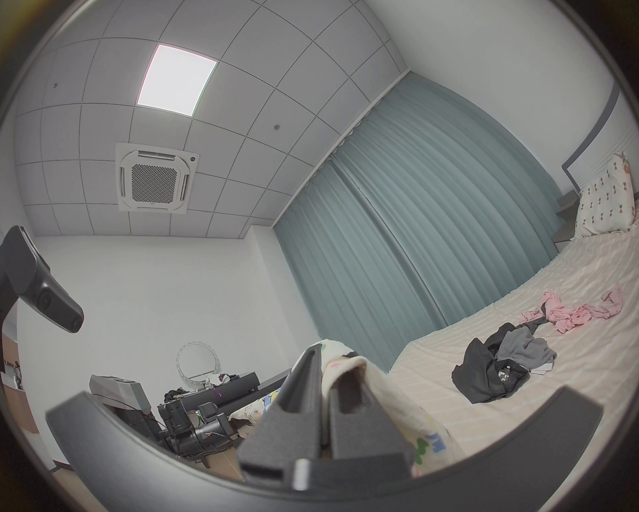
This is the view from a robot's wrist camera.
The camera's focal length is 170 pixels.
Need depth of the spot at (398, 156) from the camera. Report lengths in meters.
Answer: Close to 1.666 m.
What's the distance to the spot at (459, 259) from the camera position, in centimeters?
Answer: About 132.9 cm.
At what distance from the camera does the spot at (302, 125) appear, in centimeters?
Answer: I'd say 175.9 cm.
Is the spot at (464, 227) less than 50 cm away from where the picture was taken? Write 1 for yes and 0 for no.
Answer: 0
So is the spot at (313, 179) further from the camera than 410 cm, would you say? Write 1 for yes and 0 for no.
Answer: 0
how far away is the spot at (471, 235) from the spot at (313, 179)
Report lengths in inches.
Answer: It comes to 85.4 in.
